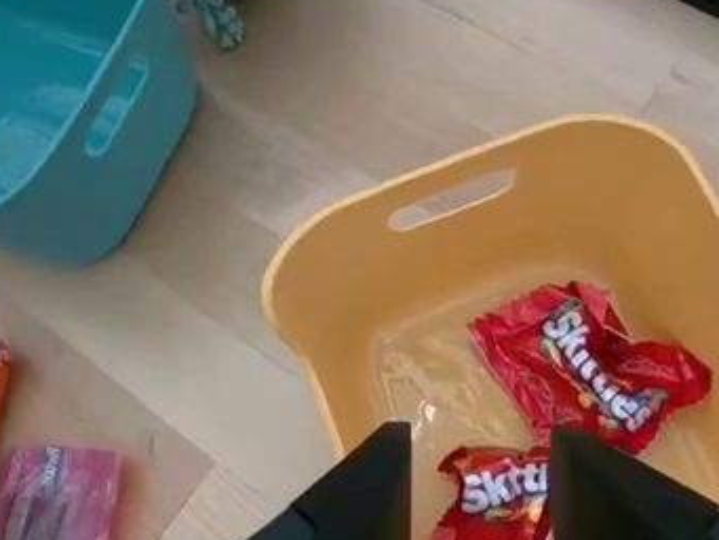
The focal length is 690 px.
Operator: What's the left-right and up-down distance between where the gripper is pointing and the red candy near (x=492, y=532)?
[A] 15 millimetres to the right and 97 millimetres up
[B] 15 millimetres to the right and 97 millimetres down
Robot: B
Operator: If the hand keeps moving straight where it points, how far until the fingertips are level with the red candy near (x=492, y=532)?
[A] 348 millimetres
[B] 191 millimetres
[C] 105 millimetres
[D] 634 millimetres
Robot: C
